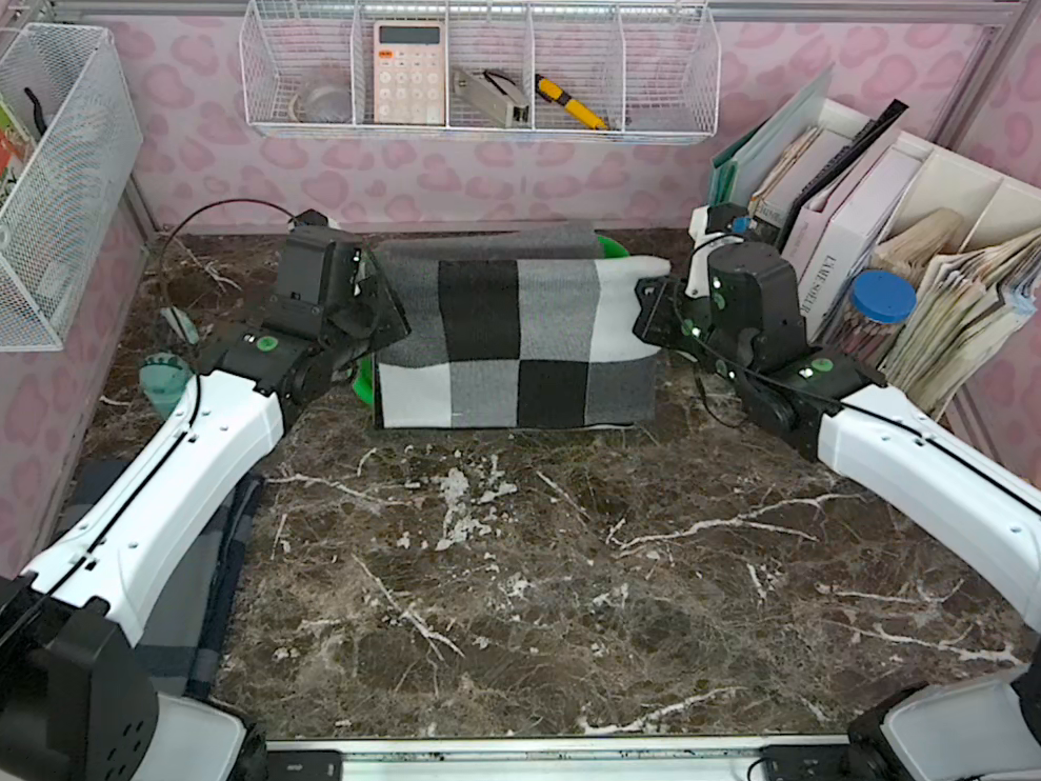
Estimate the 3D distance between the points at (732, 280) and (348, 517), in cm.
54.7
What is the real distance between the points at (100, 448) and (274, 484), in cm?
23.6
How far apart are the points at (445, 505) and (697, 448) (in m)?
0.323
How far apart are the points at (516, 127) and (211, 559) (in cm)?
59.7
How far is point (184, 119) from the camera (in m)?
1.117
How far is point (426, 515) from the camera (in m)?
0.937
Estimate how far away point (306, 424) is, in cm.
101.4
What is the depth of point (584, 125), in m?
0.988
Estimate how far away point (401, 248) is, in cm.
102.9
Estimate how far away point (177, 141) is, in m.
1.160
